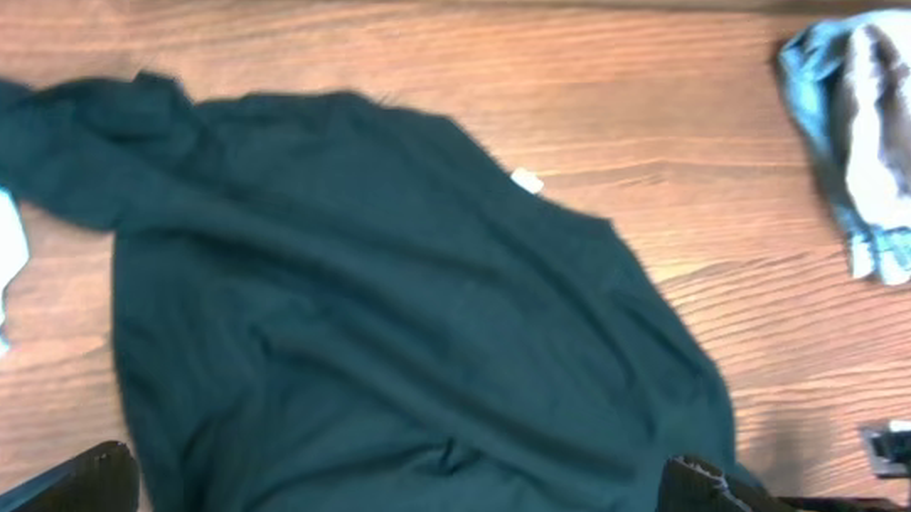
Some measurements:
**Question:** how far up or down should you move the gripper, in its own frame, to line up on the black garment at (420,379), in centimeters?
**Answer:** Down 18.7 centimeters.

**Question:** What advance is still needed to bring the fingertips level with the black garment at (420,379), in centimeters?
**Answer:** 28.0 centimeters.

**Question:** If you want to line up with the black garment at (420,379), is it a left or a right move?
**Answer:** Right.

